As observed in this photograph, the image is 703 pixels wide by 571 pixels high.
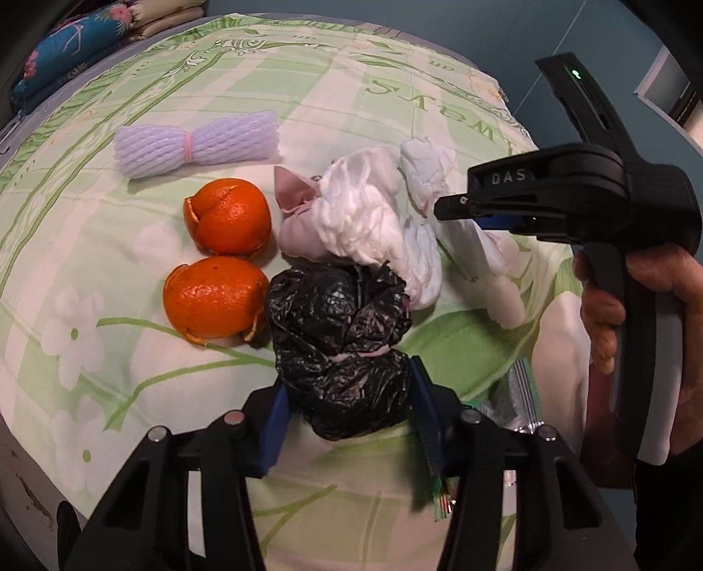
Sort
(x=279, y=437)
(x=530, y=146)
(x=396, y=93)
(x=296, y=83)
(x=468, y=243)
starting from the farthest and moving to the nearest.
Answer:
1. (x=530, y=146)
2. (x=396, y=93)
3. (x=296, y=83)
4. (x=468, y=243)
5. (x=279, y=437)

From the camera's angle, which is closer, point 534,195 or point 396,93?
point 534,195

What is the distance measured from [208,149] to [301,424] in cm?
20.6

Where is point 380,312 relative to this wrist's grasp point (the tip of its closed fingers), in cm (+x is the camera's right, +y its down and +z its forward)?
(1.2, -2.9, -1.7)

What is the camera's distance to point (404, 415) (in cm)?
11.4

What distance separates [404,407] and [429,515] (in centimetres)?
7.7

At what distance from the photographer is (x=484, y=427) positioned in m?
0.070

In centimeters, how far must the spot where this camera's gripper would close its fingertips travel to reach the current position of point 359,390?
3.1

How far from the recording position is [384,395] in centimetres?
10.3

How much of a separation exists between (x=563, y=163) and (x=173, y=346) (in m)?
0.209

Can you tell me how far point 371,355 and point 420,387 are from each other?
0.024 m

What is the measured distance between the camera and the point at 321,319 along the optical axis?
104 millimetres

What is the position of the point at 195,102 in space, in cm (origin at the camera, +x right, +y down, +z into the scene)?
(-20.5, -25.7, 23.9)

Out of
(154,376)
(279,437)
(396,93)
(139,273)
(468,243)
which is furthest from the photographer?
(396,93)

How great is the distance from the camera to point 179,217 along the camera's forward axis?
160 mm

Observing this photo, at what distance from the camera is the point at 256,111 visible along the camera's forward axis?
0.243 meters

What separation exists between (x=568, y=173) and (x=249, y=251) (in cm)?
16.4

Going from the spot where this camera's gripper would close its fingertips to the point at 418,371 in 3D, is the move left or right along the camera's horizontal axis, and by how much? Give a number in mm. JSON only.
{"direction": "right", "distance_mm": 29}

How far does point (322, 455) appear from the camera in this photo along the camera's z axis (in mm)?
117

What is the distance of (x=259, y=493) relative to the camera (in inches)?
3.93

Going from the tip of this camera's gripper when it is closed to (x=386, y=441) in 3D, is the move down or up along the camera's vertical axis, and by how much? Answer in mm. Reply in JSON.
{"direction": "down", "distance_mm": 40}

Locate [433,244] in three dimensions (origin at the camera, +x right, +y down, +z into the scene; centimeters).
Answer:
(5.1, -3.4, 16.3)

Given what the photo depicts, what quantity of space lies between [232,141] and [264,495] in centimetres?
23.5

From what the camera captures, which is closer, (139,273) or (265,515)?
(265,515)

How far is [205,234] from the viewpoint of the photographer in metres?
0.127

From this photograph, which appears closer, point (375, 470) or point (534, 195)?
point (534, 195)

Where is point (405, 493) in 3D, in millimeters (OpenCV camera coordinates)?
(28, 104, 115)
